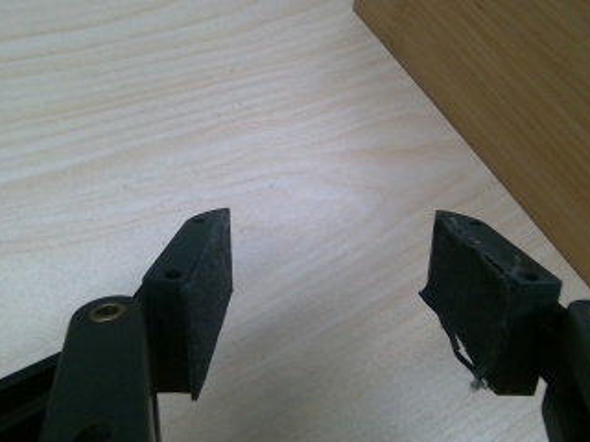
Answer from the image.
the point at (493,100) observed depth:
150 mm
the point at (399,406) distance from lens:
116 mm
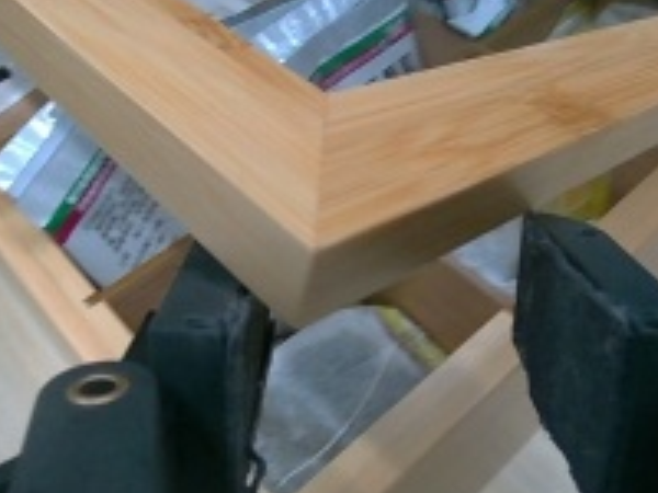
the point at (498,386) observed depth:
155 mm
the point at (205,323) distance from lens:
73 mm
